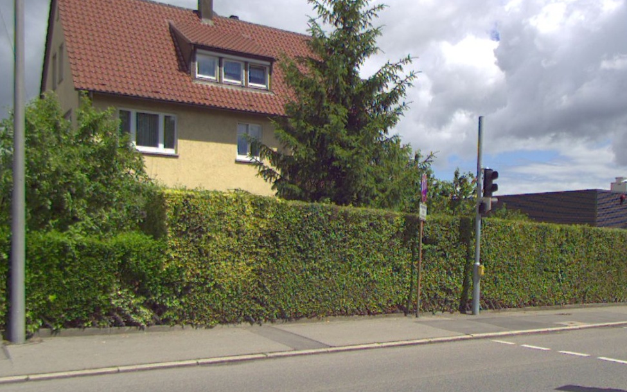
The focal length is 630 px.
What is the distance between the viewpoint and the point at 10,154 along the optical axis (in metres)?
9.10

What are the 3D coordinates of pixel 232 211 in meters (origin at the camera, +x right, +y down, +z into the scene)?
(-1.36, 0.27, 10.88)

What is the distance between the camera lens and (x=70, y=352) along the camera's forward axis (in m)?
8.19

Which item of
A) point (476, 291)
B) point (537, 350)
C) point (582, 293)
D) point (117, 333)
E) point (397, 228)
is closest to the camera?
point (537, 350)

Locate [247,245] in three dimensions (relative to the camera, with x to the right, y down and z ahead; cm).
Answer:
(-114, 83, 1106)

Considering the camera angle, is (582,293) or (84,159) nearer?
(84,159)

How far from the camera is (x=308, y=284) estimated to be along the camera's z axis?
11718mm

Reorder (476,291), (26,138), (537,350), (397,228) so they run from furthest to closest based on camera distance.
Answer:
1. (476,291)
2. (397,228)
3. (26,138)
4. (537,350)

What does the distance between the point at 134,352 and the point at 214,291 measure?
2574 mm

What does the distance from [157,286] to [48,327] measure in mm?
1713

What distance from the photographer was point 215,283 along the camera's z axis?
10.8 metres

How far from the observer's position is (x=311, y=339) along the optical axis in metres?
9.65

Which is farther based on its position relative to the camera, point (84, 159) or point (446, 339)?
point (84, 159)

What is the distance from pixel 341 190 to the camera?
15409 millimetres

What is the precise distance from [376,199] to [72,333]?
26.7ft

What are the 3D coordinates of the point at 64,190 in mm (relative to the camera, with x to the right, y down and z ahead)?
(-4110, -69, 10739)

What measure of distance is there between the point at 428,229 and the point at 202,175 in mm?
12966

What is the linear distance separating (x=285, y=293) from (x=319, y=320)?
2.53ft

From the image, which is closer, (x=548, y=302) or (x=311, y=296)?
(x=311, y=296)

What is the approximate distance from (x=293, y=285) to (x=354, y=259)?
1.44 metres

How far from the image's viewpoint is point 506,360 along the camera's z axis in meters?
8.20

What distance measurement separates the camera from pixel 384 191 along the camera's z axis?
15.3 meters

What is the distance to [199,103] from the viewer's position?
24.2 m
